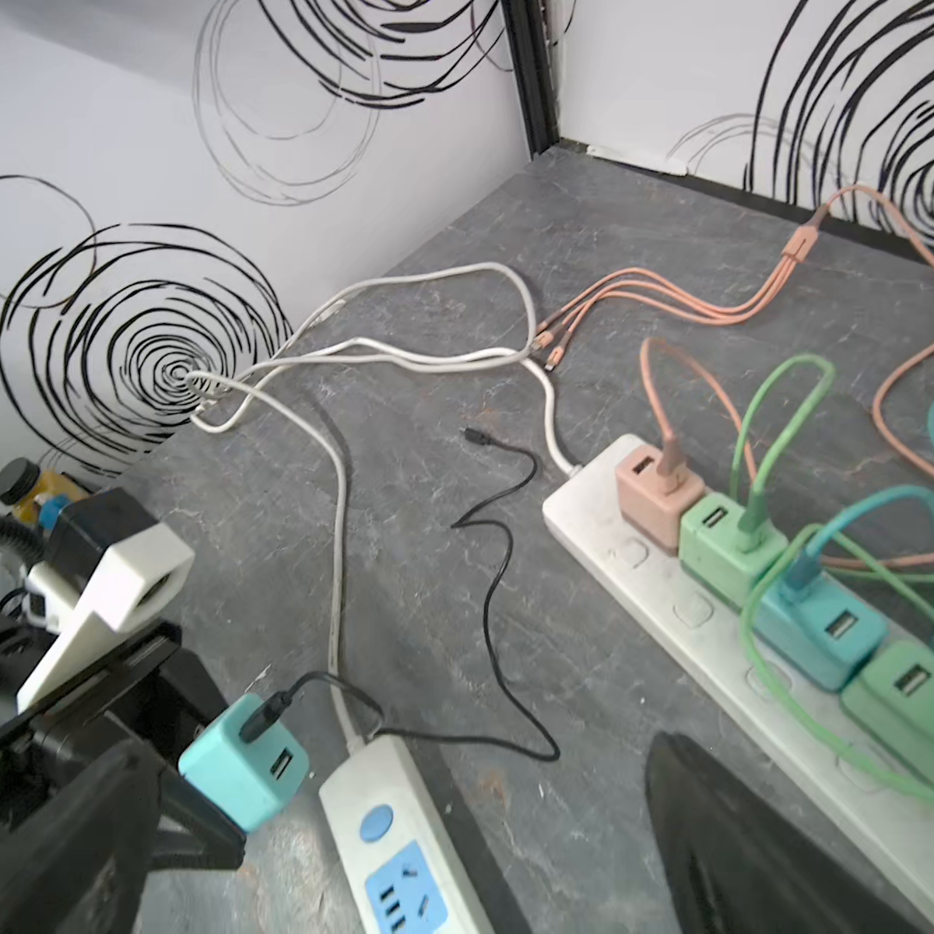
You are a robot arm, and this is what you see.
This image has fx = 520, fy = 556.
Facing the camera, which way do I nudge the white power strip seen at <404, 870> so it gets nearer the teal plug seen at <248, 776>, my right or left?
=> right
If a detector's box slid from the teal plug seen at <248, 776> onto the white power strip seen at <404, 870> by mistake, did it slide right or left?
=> right
